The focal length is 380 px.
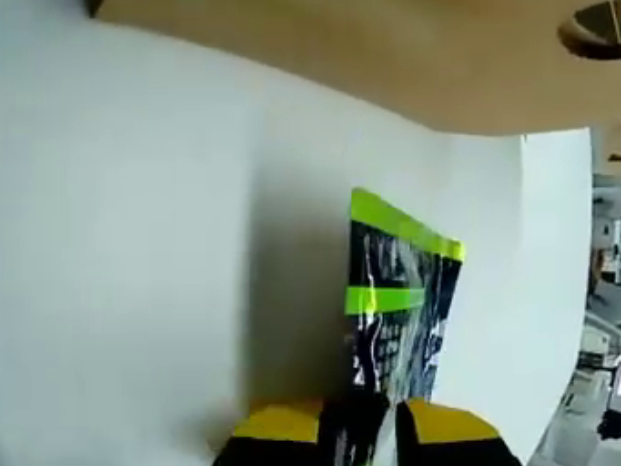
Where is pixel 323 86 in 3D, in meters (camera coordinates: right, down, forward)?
(0.004, -0.049, 0.121)

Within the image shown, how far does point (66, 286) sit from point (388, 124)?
127 millimetres

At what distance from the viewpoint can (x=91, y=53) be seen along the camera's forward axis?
0.072m

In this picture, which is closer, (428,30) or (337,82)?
(428,30)

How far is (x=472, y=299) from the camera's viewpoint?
21.5 cm

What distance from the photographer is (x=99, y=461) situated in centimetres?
7.5

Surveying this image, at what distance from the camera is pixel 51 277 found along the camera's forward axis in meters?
0.070

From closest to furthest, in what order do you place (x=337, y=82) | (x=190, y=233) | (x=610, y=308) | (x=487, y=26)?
1. (x=487, y=26)
2. (x=190, y=233)
3. (x=337, y=82)
4. (x=610, y=308)

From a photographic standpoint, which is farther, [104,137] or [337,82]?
[337,82]

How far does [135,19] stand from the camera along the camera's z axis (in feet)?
0.236

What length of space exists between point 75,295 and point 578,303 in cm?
78.6

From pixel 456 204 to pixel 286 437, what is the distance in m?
0.151

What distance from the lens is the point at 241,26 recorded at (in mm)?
79

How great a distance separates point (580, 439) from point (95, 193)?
2.420 metres

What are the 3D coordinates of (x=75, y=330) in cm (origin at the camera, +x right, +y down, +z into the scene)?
(-5.4, 2.2, 7.4)

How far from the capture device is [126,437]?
81mm

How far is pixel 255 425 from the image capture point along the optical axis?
0.297 feet

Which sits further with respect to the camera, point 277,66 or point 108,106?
point 277,66

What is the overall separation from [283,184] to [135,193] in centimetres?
4.5

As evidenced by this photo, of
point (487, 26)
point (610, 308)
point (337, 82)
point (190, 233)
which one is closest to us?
point (487, 26)

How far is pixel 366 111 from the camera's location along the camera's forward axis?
0.138m

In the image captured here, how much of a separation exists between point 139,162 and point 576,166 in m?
0.631

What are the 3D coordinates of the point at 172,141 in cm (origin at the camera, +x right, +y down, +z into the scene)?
(-3.5, -2.2, 8.9)
